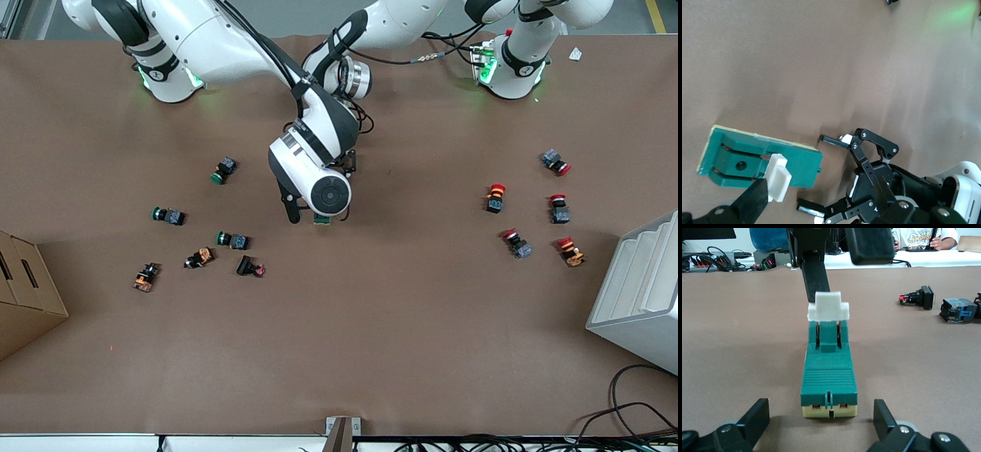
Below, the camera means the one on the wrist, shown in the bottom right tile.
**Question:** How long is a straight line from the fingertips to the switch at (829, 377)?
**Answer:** 3.8 centimeters

